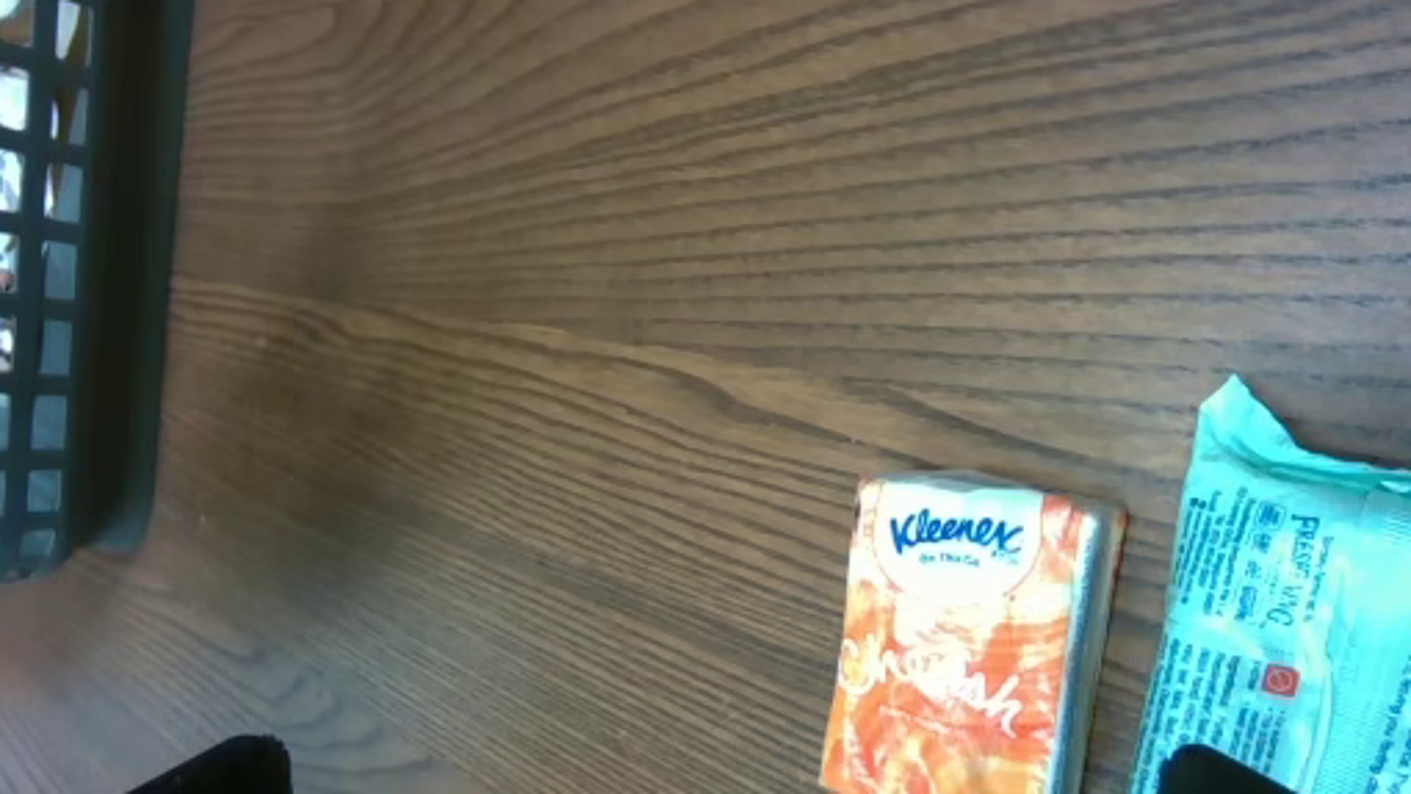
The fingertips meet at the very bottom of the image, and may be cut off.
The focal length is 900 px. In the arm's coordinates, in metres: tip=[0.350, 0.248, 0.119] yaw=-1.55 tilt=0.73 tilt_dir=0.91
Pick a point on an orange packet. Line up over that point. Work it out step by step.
Orange packet: at (986, 554)
Spot straight below the gripper: (1018, 639)
Gap right in the image ≈ -0.007 m
Gap up in the image ≈ 0.016 m
Image right, in the arm's axes = (cos(yaw), sin(yaw)) = (cos(-1.55), sin(-1.55)) = (0.021, -1.000)
Image up, in the arm's axes = (-sin(yaw), cos(yaw)) = (1.000, 0.021)
Move = gap right · image right + gap up · image up = -0.007 · (0.021, -1.000) + 0.016 · (1.000, 0.021) = (0.016, 0.007) m
Goal = tip + move = (0.350, 0.248) + (0.016, 0.007) = (0.366, 0.255) m
Length of the move = √(0.016² + 0.007²) = 0.017 m
Lined up before the move (within 0.02 m)? 0.017 < 0.02, so yes
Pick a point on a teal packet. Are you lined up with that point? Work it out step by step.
Teal packet: at (1390, 659)
Spot straight below the gripper: (1018, 639)
Gap right in the image ≈ 0.059 m
Gap up in the image ≈ 0.004 m
Image right, in the arm's axes = (cos(yaw), sin(yaw)) = (cos(-1.55), sin(-1.55)) = (0.021, -1.000)
Image up, in the arm's axes = (-sin(yaw), cos(yaw)) = (1.000, 0.021)
Move = gap right · image right + gap up · image up = 0.059 · (0.021, -1.000) + 0.004 · (1.000, 0.021) = (0.005, -0.059) m
Goal = tip + move = (0.350, 0.248) + (0.005, -0.059) = (0.355, 0.189) m
Length of the move = √(0.005² + (-0.059)²) = 0.059 m
Lined up (within 0.02 m)? 0.059 ≥ 0.02, so no
